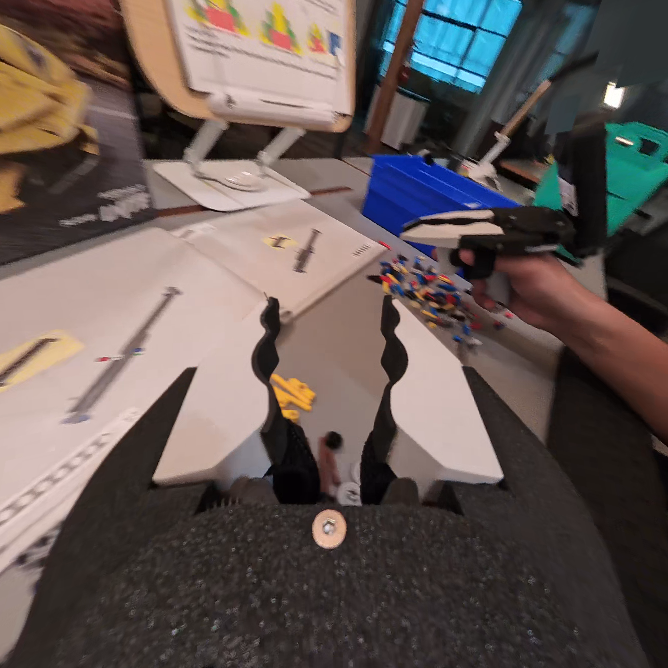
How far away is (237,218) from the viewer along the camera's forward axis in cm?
40.4

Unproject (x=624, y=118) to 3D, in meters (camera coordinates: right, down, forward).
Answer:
(4.681, -3.469, 4.518)

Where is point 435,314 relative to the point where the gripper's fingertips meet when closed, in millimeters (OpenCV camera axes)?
(137, -12, 227)

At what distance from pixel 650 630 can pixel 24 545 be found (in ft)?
1.158

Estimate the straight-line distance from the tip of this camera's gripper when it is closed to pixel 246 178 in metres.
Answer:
0.457

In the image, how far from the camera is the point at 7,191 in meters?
0.225

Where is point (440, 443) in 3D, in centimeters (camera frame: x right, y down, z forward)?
(2.6, 2.7, 6.9)

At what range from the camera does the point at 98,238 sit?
0.992 ft

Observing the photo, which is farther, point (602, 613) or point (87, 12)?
point (87, 12)

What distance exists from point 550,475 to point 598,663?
0.031 meters

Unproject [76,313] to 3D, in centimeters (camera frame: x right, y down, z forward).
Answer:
(-21.0, -1.6, 22.8)

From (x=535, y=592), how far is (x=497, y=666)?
12 mm

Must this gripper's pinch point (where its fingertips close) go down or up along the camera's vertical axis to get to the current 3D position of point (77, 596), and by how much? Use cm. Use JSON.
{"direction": "down", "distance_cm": 5.7}

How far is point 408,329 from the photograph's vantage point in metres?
0.111

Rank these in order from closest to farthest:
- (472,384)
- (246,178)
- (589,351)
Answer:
(472,384) < (589,351) < (246,178)

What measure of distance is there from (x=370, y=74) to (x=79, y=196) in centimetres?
629.9

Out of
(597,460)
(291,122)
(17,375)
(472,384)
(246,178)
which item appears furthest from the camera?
(246,178)

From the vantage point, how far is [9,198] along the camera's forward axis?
0.228 metres

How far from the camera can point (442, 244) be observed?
0.302 metres

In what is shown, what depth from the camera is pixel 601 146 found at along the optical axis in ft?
0.762

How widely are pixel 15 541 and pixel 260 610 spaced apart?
0.605ft

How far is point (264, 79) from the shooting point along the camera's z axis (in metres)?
0.352

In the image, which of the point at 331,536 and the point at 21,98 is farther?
the point at 21,98

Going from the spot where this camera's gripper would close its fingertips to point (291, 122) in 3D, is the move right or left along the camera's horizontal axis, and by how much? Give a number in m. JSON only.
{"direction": "left", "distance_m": 0.061}

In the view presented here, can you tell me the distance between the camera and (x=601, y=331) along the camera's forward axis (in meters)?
0.295

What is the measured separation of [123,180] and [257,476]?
14.47 inches
